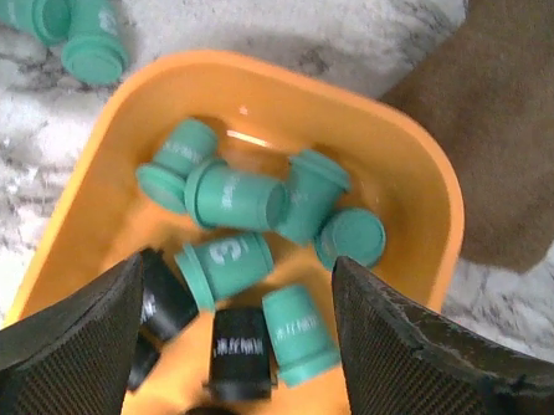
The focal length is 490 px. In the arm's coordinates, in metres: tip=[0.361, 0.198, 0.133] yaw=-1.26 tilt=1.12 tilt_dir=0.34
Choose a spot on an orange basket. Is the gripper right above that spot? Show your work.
Orange basket: pixel (271, 112)
Where the gripper would land: (247, 298)
Error right in the image ≈ 0.014 m
Error up in the image ≈ 0.090 m
Image right, in the arm's axes = (cos(yaw), sin(yaw)) = (cos(-1.26), sin(-1.26)) = (0.306, -0.952)
Image up, in the arm's axes = (-sin(yaw), cos(yaw)) = (0.952, 0.306)
Move = error right × image right + error up × image up = 0.014 × (0.306, -0.952) + 0.090 × (0.952, 0.306) = (0.090, 0.014) m
Goal = tip + move = (0.361, 0.198) + (0.090, 0.014) = (0.451, 0.212) m
Length of the move = √(0.090² + 0.014²) = 0.091 m
Lined up (within 0.02 m)? 0.091 ≥ 0.02, so no
